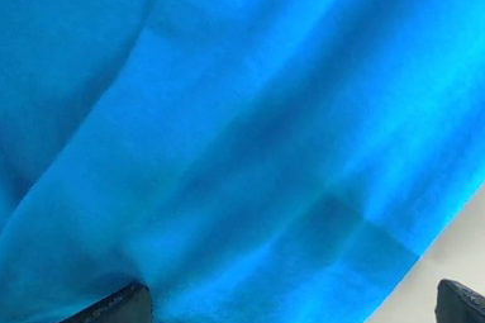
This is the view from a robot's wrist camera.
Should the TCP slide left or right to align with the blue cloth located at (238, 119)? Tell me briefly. The blue cloth located at (238, 119)? left.
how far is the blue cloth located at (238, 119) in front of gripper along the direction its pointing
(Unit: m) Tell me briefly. Looks like 0.015 m.
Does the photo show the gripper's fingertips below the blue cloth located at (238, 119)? Yes.
